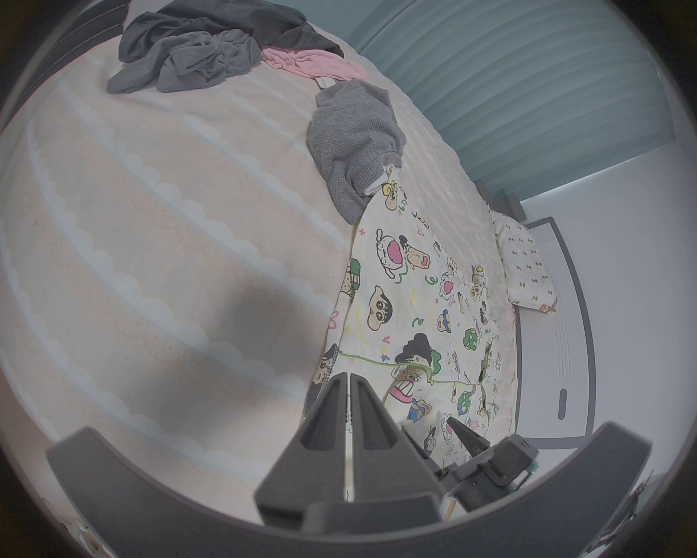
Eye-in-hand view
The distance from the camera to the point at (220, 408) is 0.102 meters.
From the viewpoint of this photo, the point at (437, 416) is 0.237 meters away.
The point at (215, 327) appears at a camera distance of 0.117 meters.
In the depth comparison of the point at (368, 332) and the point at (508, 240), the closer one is the point at (368, 332).
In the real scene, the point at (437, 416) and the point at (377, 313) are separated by 0.211 meters, point to point.
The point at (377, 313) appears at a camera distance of 0.209 meters.
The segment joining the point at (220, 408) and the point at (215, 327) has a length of 0.059 meters.
